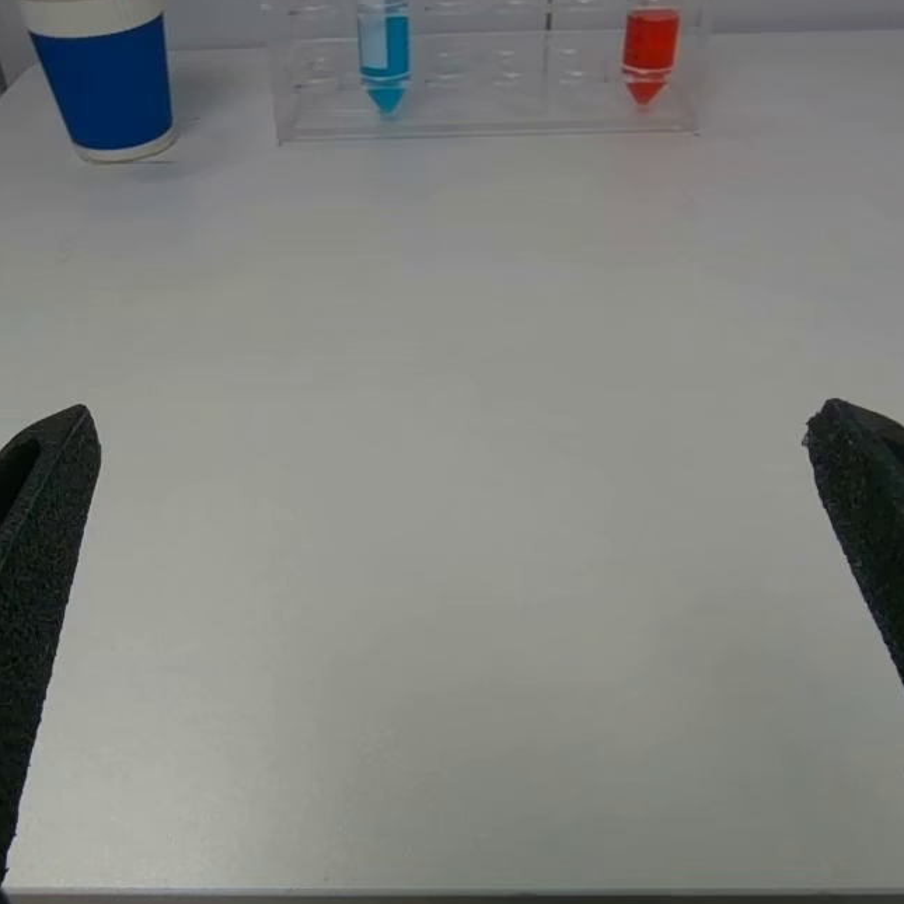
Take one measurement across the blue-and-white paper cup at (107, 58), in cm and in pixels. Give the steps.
Actual size ~ 6.4 cm
Edges: (43, 63), (166, 54)
Apparent size = sqrt((166 - 43)**2 + (63 - 54)**2) = 123 px
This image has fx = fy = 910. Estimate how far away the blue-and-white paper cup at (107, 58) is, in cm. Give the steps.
Depth = focal length * actual size / apparent size = 910 * 6.4 / 123 = 47.3 cm
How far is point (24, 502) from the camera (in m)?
0.097
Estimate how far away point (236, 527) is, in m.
0.299
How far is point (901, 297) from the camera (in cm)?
38.0
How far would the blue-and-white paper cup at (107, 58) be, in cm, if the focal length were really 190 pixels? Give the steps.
Depth = focal length * actual size / apparent size = 190 * 6.4 / 123 = 9.9 cm
